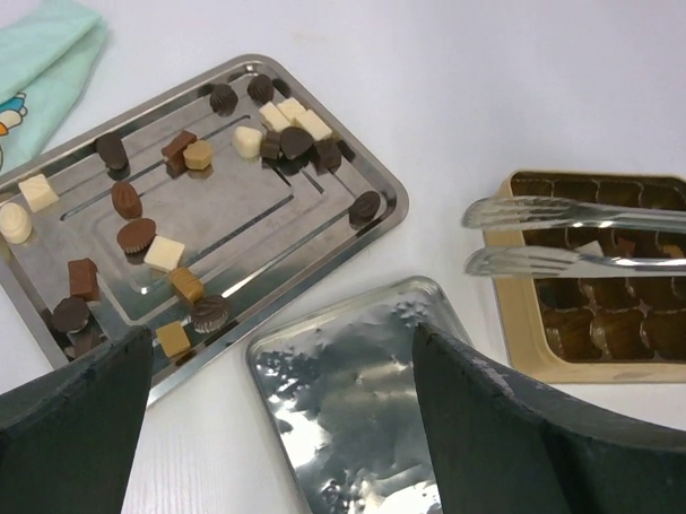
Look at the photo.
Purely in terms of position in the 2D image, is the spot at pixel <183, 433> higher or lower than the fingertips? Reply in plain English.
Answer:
In the 2D image, the spot at pixel <183, 433> appears lower than the fingertips.
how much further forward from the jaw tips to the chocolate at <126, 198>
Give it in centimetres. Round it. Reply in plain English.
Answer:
I'd say 25 cm.
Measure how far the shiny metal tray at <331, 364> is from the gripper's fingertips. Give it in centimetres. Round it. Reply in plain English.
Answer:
approx 26 cm
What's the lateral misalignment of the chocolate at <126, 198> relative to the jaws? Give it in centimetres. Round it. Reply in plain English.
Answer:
14 cm to the left, roughly.
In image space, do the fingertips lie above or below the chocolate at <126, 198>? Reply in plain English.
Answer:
The fingertips appear below the chocolate at <126, 198> in the camera image.
